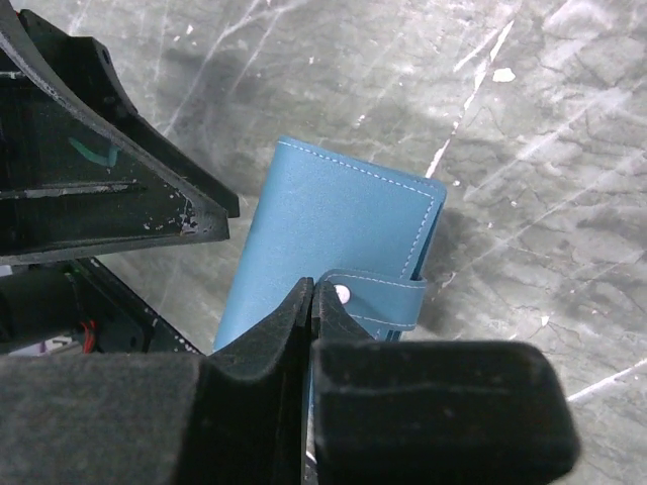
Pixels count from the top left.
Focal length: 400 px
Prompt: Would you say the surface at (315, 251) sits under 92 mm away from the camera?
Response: no

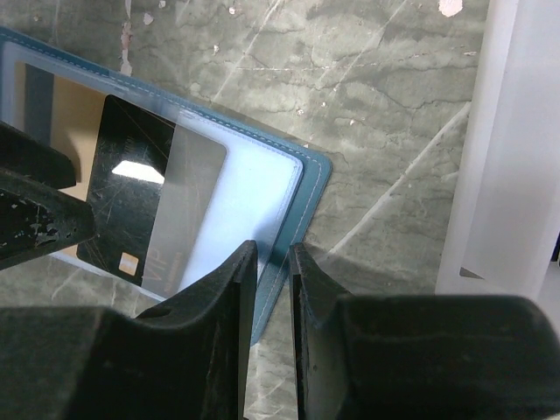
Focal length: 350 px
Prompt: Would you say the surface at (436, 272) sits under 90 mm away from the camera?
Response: no

